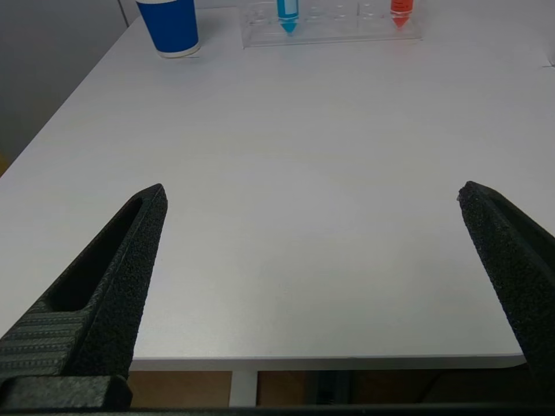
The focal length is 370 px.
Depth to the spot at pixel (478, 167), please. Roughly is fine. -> 31 cm.
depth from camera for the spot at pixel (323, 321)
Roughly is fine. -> 23 cm.
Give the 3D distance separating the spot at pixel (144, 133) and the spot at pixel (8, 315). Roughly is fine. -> 21 cm.
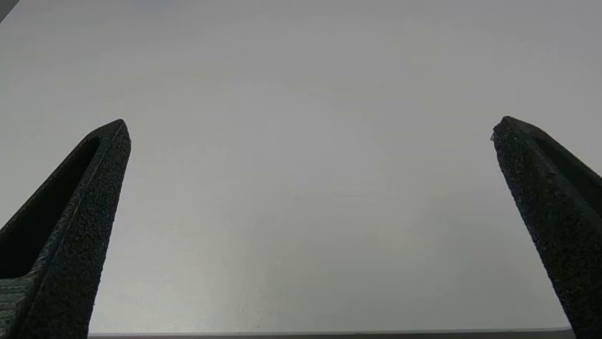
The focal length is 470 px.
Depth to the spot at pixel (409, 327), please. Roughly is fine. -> 22 cm.
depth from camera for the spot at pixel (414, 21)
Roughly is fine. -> 39 cm.
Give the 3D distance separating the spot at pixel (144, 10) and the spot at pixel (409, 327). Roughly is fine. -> 36 cm.
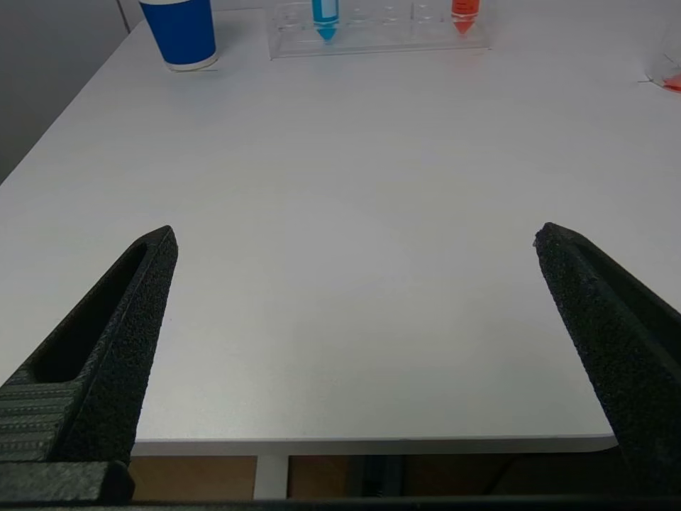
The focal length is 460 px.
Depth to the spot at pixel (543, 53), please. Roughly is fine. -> 48 cm.
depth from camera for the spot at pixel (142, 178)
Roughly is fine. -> 37 cm.
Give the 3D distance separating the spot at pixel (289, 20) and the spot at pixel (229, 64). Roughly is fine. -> 9 cm.
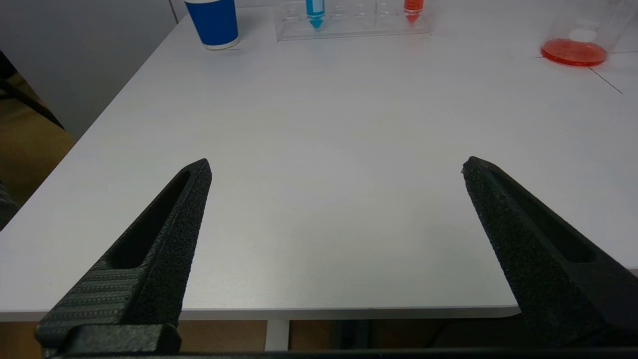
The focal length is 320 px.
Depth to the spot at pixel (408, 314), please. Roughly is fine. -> 21 cm.
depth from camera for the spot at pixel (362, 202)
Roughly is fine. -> 28 cm.
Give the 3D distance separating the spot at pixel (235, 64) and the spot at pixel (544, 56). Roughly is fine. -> 43 cm.
